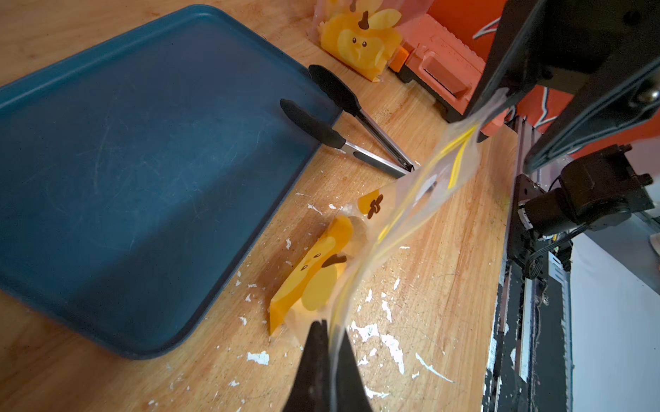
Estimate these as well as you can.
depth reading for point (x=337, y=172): 327 millimeters
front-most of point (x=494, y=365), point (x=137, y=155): point (x=137, y=155)
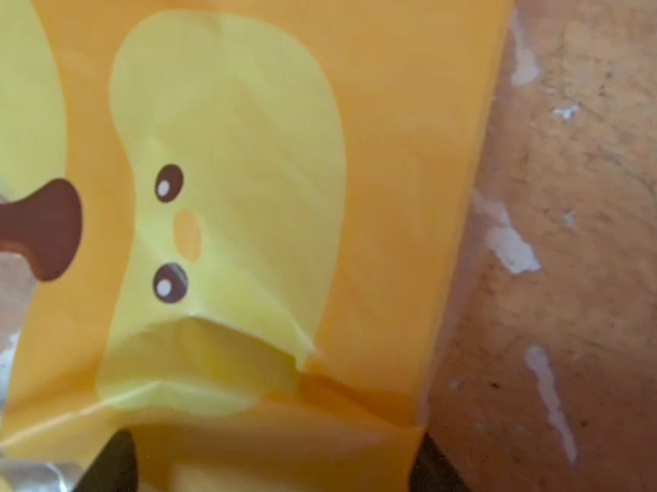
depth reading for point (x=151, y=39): 109 millimeters
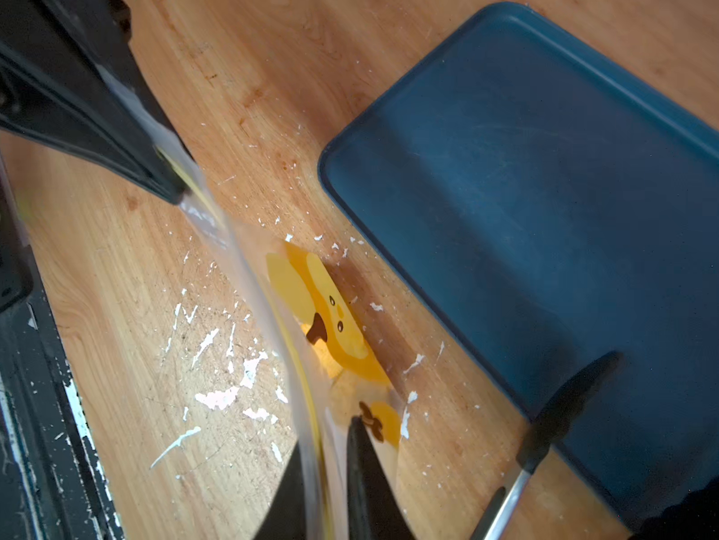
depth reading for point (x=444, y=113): 301 millimeters
